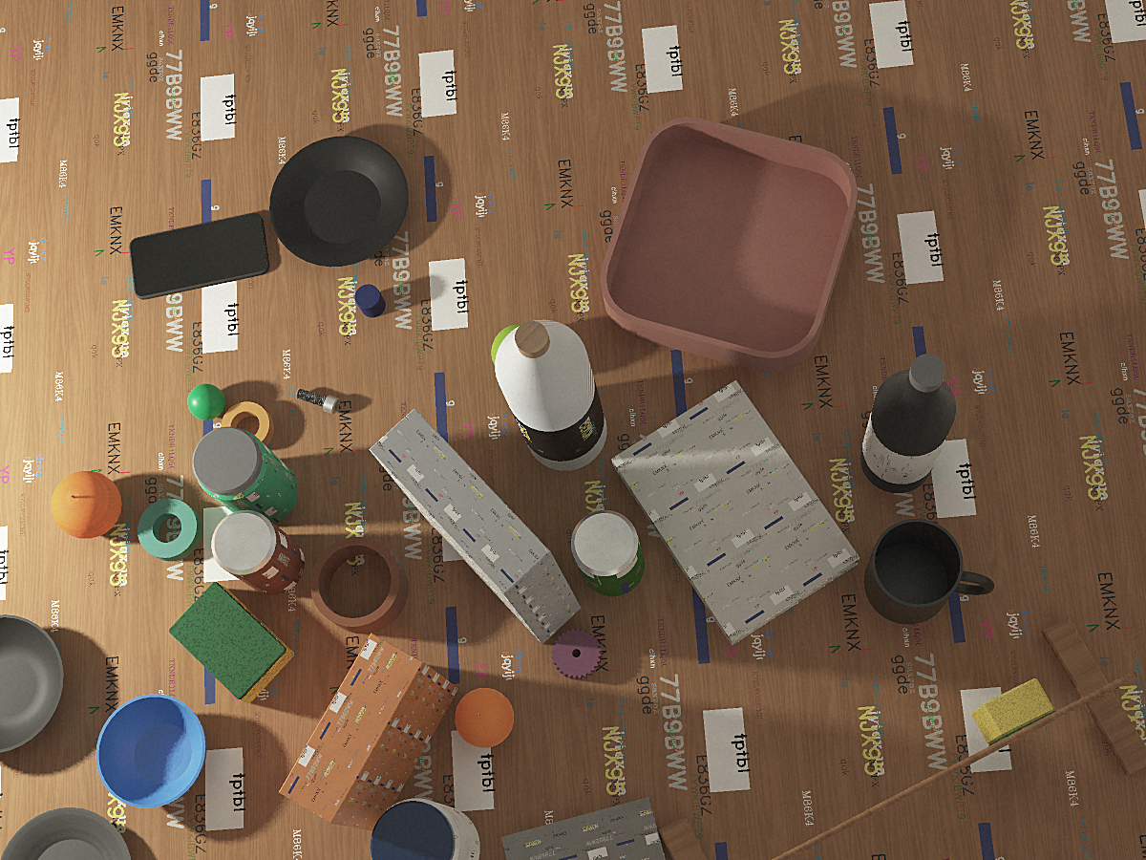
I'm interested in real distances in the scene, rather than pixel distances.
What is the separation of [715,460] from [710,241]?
10.11 inches

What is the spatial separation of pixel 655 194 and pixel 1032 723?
2.321 ft

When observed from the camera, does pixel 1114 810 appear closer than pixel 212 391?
Yes

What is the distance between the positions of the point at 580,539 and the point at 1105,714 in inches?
21.48

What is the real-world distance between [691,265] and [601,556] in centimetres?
37.7

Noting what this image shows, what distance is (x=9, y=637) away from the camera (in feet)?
5.786

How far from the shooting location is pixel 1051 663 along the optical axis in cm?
166.4

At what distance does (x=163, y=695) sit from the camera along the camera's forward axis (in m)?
1.699

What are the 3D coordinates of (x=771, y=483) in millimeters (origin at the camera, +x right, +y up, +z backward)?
(204, -56, -1709)

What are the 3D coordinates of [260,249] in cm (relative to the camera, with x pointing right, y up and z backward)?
(-35.1, 20.2, -186.2)

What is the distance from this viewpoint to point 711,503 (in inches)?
67.30

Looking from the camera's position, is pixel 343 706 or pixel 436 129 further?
pixel 436 129

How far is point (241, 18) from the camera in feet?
6.410

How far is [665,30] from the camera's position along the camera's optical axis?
1897 mm

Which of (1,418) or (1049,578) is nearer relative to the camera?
(1049,578)

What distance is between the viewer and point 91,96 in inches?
76.58

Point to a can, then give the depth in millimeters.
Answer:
(607, 552), 1614 millimeters

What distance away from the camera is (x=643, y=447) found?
1.732m
